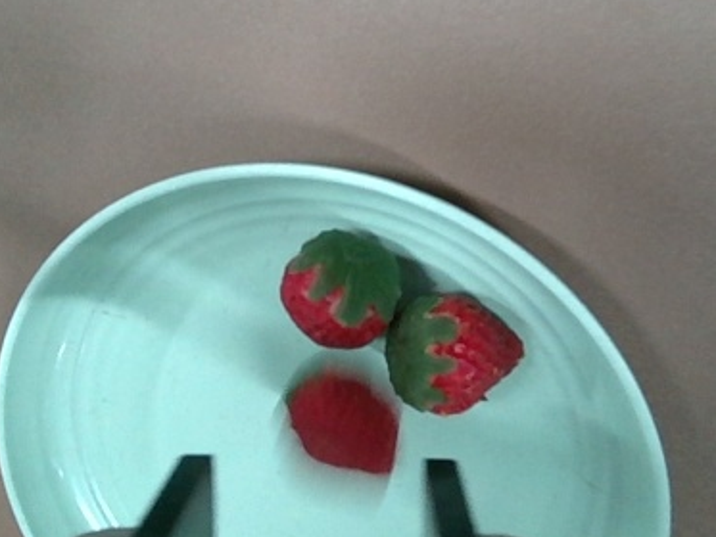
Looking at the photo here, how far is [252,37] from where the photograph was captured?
20.0 cm

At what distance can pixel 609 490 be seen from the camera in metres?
0.211

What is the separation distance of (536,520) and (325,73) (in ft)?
0.477

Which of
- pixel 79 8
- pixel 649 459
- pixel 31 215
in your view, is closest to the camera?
pixel 649 459

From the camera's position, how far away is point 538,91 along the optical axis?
18.8cm

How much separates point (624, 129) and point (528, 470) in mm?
103

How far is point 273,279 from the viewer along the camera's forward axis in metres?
0.218

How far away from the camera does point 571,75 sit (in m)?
0.185

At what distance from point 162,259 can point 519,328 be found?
0.344ft

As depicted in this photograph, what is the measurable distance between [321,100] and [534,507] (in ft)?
0.443

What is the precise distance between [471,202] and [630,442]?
0.075 metres

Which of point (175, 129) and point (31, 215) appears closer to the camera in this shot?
point (175, 129)

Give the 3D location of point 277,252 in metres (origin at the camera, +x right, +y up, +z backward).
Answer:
(-0.023, 0.005, -0.213)

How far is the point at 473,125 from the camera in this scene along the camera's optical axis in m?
0.195

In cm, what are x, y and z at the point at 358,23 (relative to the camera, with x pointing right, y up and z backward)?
(0.0, 6.4, -19.2)

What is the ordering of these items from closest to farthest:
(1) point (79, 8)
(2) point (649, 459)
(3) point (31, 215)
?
(2) point (649, 459), (1) point (79, 8), (3) point (31, 215)

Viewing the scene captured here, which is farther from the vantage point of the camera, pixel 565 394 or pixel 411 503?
pixel 411 503

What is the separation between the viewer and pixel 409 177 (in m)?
0.203

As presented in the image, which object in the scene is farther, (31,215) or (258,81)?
(31,215)

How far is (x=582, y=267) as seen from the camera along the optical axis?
201 mm

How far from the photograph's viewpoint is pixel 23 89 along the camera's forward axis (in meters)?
0.220

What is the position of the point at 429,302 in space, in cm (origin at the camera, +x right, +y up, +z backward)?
(1.8, -0.8, -19.1)
